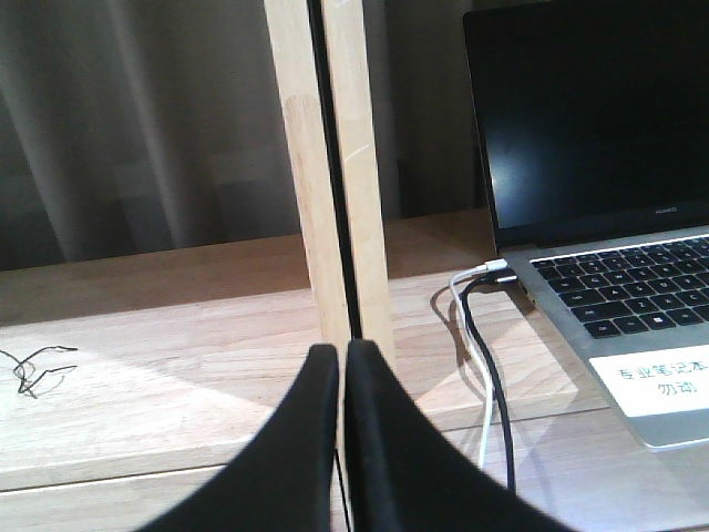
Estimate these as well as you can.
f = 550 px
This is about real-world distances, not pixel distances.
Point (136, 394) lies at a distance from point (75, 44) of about 404 mm.
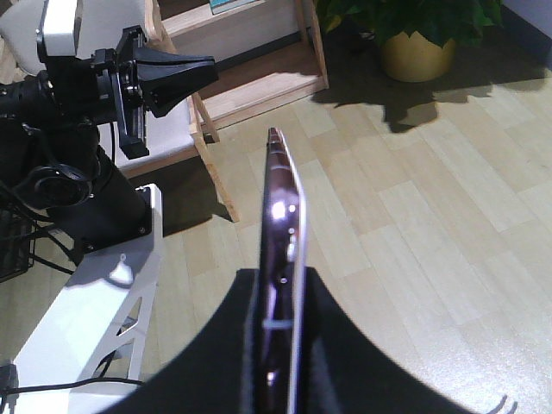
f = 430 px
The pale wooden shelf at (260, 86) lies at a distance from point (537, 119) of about 1061 mm.
